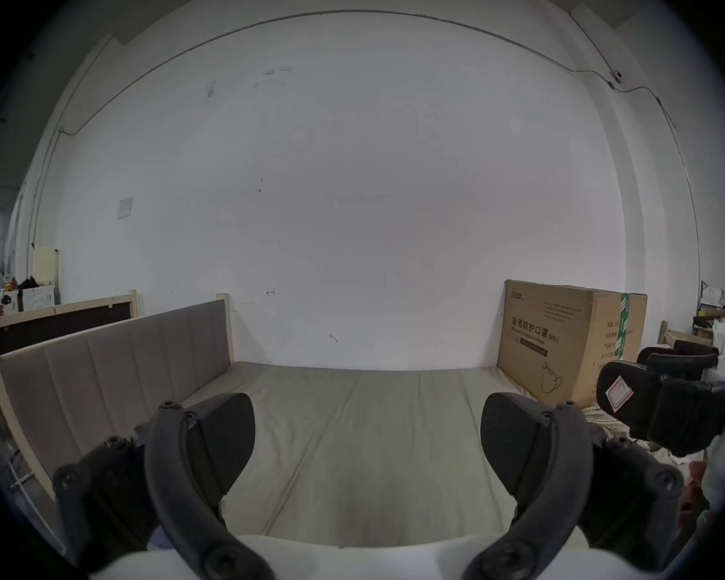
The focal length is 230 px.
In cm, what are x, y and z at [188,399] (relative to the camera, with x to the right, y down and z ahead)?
(-69.8, 43.4, 69.5)

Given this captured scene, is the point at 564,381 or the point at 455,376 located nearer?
the point at 564,381

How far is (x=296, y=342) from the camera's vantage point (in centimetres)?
114.9

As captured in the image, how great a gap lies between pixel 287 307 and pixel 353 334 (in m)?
0.36

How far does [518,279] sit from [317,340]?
1143 mm

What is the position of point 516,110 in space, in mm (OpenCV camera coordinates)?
(1004, -1186, 991)

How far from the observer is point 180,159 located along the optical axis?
1.06 metres

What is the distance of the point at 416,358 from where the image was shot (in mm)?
1145

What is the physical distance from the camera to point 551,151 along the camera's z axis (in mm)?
1003

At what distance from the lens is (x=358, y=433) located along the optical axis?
2.103ft

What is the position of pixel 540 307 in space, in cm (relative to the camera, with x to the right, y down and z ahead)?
(77.3, 7.5, 81.7)

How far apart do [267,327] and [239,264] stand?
0.37 m

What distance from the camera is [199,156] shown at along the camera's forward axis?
106.5 centimetres

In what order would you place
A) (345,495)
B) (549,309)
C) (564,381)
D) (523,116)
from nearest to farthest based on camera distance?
(345,495) < (564,381) < (549,309) < (523,116)

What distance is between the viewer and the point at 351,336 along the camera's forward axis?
1.14 m

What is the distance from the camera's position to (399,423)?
69.3 centimetres

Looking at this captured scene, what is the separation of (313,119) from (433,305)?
119.8cm

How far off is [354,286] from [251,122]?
116.6 centimetres

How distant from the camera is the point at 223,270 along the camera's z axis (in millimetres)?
1123

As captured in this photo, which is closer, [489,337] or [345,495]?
[345,495]

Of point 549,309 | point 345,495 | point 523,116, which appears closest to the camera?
point 345,495

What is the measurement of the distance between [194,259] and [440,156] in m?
1.48

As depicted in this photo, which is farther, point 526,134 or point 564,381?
point 526,134
